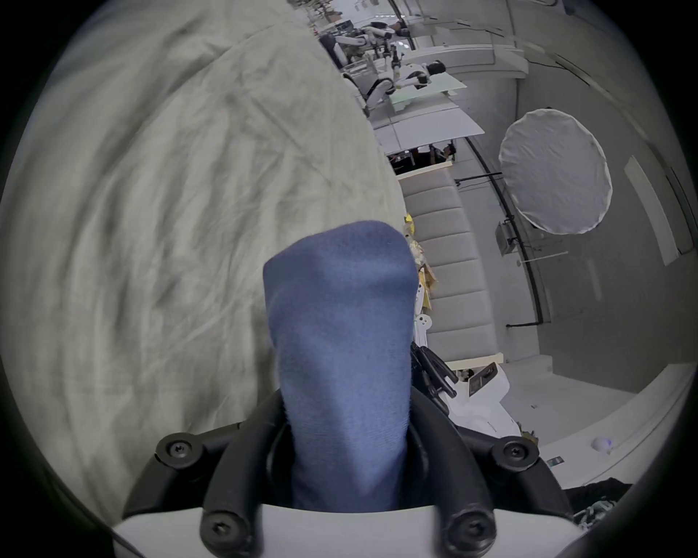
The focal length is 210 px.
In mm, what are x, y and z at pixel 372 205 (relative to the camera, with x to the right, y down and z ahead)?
(56, -183, 486)

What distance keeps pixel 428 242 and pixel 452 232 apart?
5.70 inches

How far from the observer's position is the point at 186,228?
93mm

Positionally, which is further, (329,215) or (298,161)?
(329,215)

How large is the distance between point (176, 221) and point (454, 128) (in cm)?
330.4

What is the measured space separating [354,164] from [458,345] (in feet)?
2.80

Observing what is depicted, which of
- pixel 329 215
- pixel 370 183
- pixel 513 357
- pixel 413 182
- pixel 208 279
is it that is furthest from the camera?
pixel 513 357

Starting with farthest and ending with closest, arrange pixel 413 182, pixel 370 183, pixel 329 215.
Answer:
pixel 413 182 → pixel 370 183 → pixel 329 215

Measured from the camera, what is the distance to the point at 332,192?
11.43 inches

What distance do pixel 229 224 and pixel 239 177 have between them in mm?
42

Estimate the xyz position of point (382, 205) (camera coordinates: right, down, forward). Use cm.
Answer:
(10.5, -23.3, 61.2)

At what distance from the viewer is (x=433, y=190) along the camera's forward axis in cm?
108.9

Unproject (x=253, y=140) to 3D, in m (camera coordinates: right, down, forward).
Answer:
(-0.086, -0.125, 0.145)

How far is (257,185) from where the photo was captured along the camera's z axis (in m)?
0.15

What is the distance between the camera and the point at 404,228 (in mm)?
928

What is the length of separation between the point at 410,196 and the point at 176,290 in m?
1.26

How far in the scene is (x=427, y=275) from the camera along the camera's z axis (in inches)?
36.06

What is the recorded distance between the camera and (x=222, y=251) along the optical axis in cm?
11.8

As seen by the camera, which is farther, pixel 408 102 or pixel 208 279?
pixel 408 102

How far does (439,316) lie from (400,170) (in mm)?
3906

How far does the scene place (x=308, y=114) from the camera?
0.818 ft

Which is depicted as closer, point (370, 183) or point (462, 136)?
point (370, 183)

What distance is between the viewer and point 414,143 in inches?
91.89
